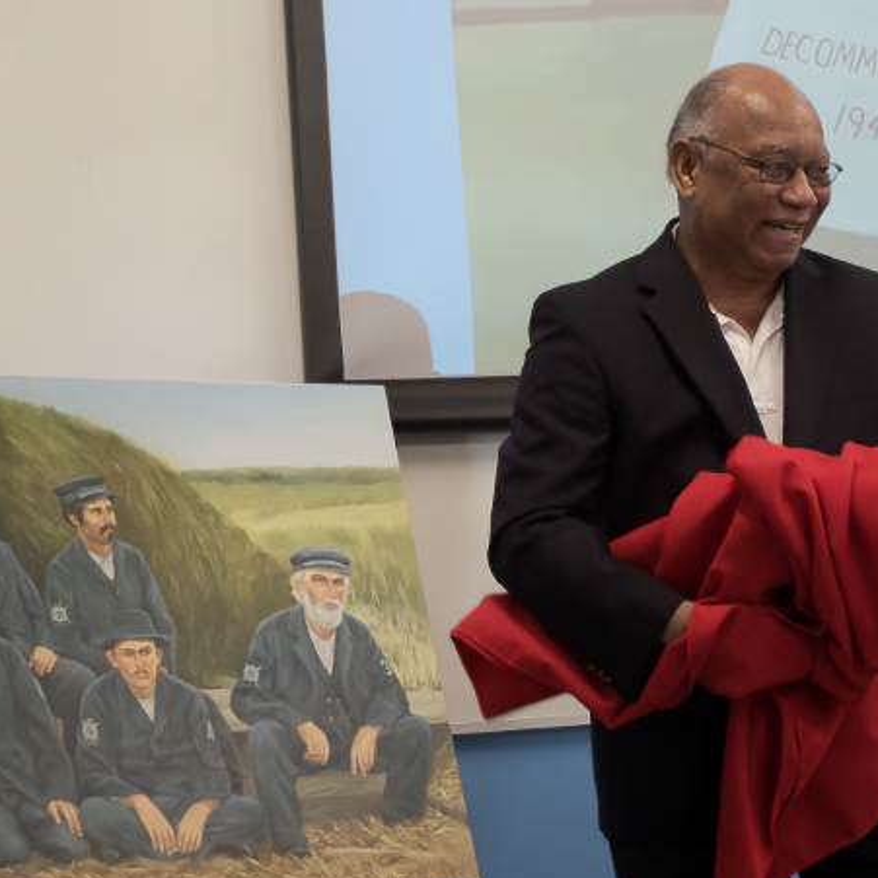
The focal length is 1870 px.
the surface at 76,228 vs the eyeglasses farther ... surface at 76,228
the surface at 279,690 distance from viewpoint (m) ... 2.28
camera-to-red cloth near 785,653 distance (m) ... 2.11
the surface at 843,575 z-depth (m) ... 2.07
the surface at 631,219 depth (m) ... 3.08
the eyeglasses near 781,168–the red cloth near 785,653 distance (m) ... 0.60
